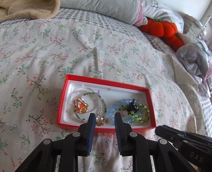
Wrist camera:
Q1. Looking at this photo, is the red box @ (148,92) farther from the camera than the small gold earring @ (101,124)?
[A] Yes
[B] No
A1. [A] Yes

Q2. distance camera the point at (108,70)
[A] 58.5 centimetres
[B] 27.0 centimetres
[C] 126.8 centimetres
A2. [B] 27.0 centimetres

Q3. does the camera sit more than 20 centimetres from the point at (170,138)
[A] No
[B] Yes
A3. [A] No

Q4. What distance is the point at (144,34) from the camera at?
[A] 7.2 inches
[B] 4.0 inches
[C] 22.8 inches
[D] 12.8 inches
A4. [C] 22.8 inches

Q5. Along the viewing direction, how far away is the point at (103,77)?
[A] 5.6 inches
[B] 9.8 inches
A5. [B] 9.8 inches

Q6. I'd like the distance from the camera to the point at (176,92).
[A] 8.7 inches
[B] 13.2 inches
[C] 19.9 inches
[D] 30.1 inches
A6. [B] 13.2 inches

